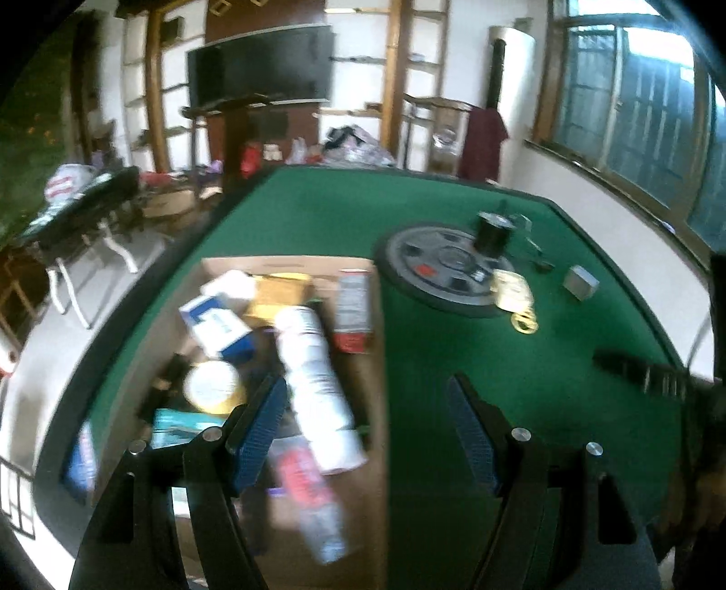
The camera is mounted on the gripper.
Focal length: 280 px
Query: Camera distance of the surface at (324, 146)?
Result: 1.749 m.
Query: Camera distance of the surface at (324, 118)?
Result: 1.758 m.
Query: Camera distance of the surface at (331, 300)?
Result: 0.281 m.
Query: Camera distance of the surface at (309, 145)?
Result: 1.876 m.
Query: Camera distance of the surface at (409, 305)?
Result: 0.295 m.
Query: Camera distance of the surface at (404, 493)?
Result: 0.157 m.
Query: I need to know if the surface at (395, 268) is closer than 0.2 m to the camera.
Result: Nope.
